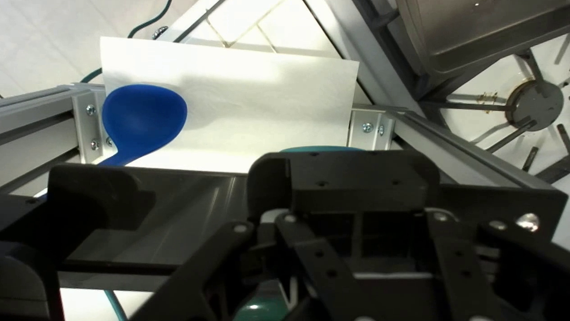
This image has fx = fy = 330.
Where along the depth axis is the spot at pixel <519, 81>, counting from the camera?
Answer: Around 46.5 centimeters
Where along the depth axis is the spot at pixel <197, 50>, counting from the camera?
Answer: Around 36.5 centimeters
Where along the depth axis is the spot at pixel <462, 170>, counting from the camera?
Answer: Around 23.3 centimeters
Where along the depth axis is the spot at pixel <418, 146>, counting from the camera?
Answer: Around 30.3 centimeters
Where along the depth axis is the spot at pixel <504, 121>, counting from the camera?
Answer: Around 48.3 centimeters
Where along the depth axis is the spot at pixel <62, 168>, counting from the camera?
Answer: Around 17.4 centimeters
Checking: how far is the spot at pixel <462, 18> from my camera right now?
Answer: Around 38.8 centimeters
